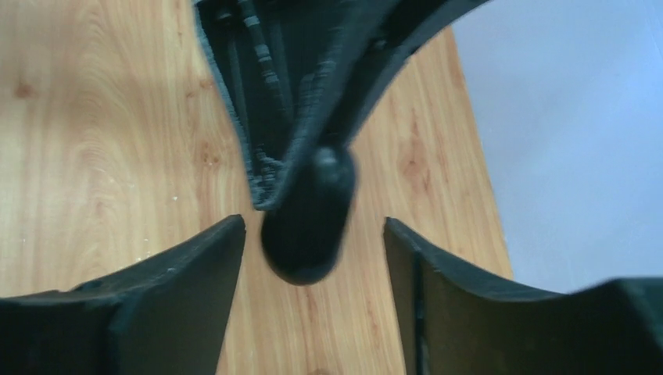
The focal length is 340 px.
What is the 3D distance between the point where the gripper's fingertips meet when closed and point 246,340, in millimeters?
241

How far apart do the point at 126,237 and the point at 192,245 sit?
0.250 meters

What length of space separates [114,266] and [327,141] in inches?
10.77

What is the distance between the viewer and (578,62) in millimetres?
429

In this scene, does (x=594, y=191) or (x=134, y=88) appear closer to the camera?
(x=134, y=88)

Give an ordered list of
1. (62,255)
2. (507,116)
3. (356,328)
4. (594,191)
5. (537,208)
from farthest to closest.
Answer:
1. (507,116)
2. (537,208)
3. (594,191)
4. (356,328)
5. (62,255)

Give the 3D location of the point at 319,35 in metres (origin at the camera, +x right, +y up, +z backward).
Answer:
(-0.003, 0.048, -0.106)

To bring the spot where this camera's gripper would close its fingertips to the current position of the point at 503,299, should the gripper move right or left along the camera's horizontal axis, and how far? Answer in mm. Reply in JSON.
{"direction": "right", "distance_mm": 36}

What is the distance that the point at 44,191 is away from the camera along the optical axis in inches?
11.50

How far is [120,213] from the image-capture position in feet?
1.026

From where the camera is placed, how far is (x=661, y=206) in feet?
1.191

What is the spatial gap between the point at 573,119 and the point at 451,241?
0.739 feet

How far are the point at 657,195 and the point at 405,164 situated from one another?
0.912ft

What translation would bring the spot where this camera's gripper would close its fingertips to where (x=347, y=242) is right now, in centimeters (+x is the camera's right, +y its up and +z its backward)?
(2.9, -5.1, -25.8)

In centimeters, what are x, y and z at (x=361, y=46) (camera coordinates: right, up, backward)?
(1.1, 4.5, -10.9)

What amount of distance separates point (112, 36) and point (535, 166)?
1.831 ft

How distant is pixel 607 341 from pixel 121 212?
1.168 ft

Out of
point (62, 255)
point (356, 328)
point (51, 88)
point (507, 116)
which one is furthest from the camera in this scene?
point (507, 116)

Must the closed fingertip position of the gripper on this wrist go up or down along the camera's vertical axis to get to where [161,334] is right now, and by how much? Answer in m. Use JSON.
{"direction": "down", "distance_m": 0.018}

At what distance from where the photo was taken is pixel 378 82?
135mm

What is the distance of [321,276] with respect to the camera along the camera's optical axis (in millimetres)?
137

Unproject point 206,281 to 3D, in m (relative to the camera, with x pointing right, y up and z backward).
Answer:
(-0.040, -0.031, -0.109)

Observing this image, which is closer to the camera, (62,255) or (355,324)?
(62,255)

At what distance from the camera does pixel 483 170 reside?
54.4 centimetres

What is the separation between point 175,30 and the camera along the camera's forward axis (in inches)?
14.92

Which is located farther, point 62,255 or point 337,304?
point 337,304

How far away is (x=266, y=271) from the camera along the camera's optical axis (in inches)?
14.06
